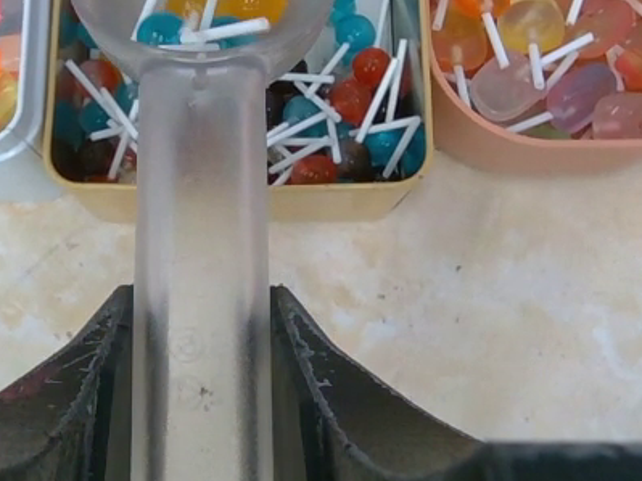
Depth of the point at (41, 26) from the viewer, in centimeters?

19.6

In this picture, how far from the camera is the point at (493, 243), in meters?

0.256

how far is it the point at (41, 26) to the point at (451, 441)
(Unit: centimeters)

17.5

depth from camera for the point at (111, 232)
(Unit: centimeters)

24.4

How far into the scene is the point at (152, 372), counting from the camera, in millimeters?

118

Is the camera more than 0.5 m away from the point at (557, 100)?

No.

